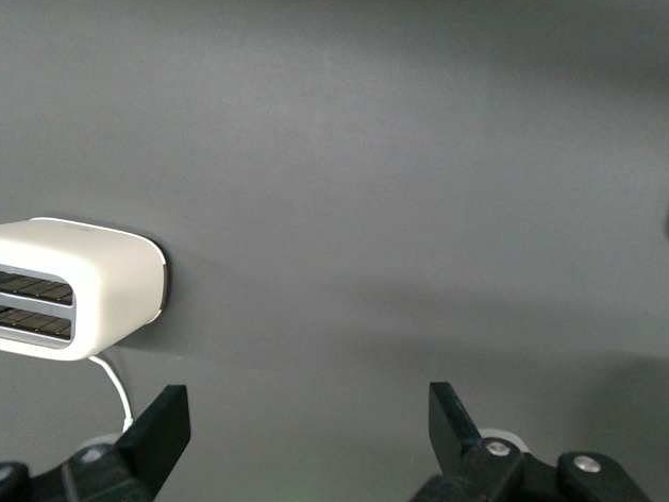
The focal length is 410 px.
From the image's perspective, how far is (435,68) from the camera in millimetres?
525

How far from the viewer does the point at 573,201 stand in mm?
537

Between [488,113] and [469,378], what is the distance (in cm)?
36.6

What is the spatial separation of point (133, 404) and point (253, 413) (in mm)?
197

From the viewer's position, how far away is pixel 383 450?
0.625m

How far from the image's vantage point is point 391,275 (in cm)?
57.7

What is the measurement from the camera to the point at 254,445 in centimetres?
64.4

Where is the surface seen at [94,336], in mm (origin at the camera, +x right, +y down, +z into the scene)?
(-271, 96, 461)

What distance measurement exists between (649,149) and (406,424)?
19.52 inches

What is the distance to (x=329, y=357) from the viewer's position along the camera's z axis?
0.607 m

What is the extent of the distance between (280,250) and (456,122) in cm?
29.2

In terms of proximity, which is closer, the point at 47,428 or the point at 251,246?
the point at 251,246

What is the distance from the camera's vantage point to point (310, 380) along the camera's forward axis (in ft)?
2.021

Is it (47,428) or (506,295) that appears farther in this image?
(47,428)

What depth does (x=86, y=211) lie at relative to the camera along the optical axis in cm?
60.2

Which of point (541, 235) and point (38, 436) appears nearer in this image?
point (541, 235)

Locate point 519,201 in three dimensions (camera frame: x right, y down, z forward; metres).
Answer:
(0.245, -0.065, 0.543)

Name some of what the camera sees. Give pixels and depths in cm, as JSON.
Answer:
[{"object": "white toaster", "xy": [78, 287], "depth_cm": 44.4}]
